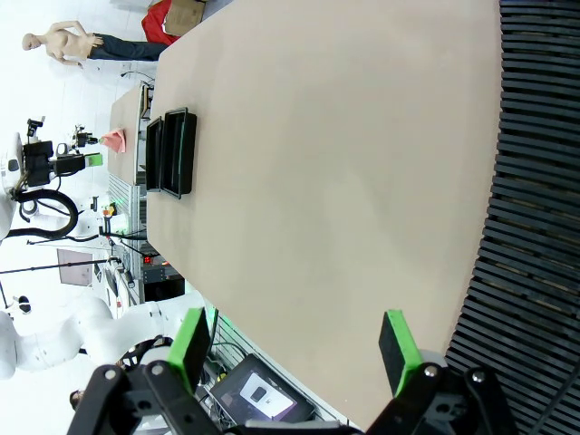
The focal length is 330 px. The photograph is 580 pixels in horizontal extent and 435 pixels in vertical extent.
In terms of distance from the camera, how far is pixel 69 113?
8.673 feet

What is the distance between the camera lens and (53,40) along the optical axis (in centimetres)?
201.5

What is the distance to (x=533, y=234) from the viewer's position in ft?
0.589

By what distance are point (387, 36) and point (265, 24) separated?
0.767 feet

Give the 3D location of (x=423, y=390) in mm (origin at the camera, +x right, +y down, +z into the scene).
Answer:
(38, 47, 79)

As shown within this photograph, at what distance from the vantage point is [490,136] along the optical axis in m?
0.218

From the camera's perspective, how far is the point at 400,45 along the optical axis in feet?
0.886

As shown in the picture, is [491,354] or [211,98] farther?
[211,98]

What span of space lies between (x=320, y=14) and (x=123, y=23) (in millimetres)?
3566

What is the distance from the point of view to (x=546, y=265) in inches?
6.75

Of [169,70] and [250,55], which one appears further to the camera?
[169,70]

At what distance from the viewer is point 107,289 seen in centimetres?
243.9

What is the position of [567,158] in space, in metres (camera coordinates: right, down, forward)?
(0.183, -0.045, 0.154)

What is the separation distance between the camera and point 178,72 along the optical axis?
707 millimetres

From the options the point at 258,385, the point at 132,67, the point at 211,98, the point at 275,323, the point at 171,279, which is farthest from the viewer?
the point at 132,67

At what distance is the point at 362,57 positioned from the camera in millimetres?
307

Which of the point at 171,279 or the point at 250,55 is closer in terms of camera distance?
the point at 250,55

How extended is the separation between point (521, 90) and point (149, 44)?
3317 mm

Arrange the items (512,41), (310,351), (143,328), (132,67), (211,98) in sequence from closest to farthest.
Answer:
1. (512,41)
2. (310,351)
3. (211,98)
4. (143,328)
5. (132,67)

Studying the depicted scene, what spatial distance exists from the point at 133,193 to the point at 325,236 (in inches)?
66.54

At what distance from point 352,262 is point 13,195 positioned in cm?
63.0

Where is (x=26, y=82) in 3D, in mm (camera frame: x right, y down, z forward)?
(-2619, -1433, 2219)

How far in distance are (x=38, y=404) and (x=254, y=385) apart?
3.522 m
